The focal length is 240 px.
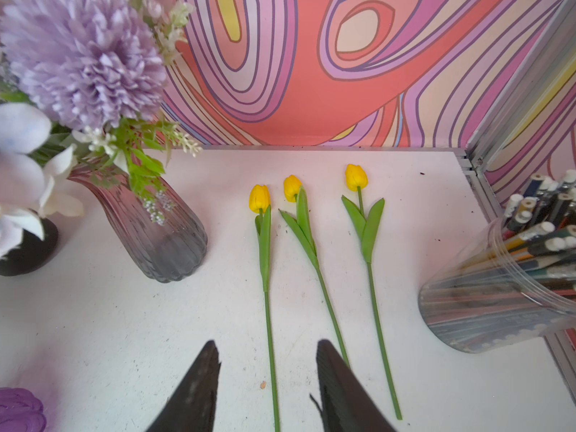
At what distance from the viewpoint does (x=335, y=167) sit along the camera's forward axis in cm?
47.3

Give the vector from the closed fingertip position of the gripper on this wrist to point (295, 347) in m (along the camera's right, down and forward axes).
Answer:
(0.015, 0.099, 0.203)

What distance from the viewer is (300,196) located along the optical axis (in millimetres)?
399

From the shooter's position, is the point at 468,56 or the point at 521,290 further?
the point at 468,56

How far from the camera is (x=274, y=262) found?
361 millimetres

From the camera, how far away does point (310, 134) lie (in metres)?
0.514

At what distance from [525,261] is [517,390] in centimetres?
18.3

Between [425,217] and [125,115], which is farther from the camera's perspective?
[425,217]

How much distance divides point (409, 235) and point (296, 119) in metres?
0.288

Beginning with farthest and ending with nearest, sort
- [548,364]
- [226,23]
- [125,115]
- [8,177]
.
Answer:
1. [226,23]
2. [548,364]
3. [125,115]
4. [8,177]

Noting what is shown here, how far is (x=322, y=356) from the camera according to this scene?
9.1 cm

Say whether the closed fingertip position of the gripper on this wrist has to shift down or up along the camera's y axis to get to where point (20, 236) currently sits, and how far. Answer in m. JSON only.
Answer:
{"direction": "up", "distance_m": 0.042}

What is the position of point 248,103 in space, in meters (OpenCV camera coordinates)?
(-0.080, -0.207, 0.473)

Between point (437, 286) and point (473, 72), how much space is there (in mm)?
336

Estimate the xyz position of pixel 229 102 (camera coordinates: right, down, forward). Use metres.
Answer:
(-0.118, -0.213, 0.474)

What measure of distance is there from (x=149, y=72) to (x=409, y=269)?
0.364 metres

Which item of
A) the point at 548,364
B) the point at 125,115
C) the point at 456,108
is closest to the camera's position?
the point at 125,115

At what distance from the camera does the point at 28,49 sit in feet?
0.287

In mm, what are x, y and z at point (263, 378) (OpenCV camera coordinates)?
(-30, 176, 279)

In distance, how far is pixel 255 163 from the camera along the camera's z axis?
1.581 ft

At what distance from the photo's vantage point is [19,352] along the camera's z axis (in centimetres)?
28.7

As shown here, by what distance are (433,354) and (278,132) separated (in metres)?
0.427

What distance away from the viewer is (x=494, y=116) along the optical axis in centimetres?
44.9

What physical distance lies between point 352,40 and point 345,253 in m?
0.312

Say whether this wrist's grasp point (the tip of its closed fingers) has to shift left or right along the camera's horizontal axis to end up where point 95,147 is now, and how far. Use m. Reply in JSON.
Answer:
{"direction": "left", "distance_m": 0.083}

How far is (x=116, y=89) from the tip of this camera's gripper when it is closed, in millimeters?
125

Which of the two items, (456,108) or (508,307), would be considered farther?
(456,108)
